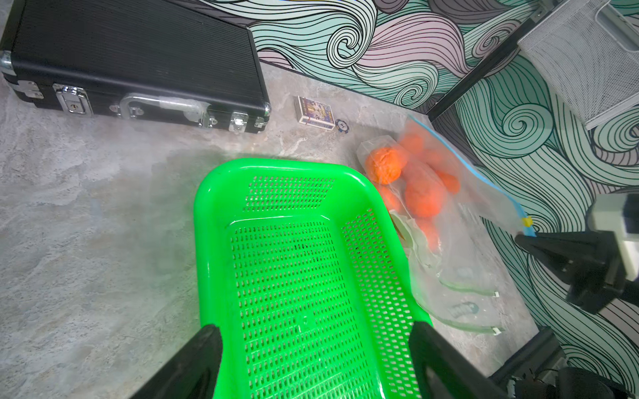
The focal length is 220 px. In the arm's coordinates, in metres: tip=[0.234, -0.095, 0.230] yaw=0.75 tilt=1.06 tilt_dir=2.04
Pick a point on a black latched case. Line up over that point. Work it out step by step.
Black latched case: at (127, 59)
Where the gripper would land: (232, 337)
Offset right in the picture ≈ -0.194 m
Offset up in the picture ≈ 0.295 m
Picture right, in the arm's axes = (cos(yaw), sin(yaw)) = (cos(0.75), sin(0.75)) = (0.732, 0.682)
Picture up, in the arm's axes = (-sin(yaw), cos(yaw)) = (-0.682, 0.732)
Move = offset right × picture right + offset up × picture up = -0.194 × (0.732, 0.682) + 0.295 × (-0.682, 0.732) = (-0.343, 0.084) m
New position = tip + move = (0.234, -0.095) + (-0.343, 0.084) = (-0.109, -0.011) m
Length of the move = √((-0.343)² + 0.084²) = 0.353 m
Lined up already (within 0.02 m)? 0.353 ≥ 0.02, so no
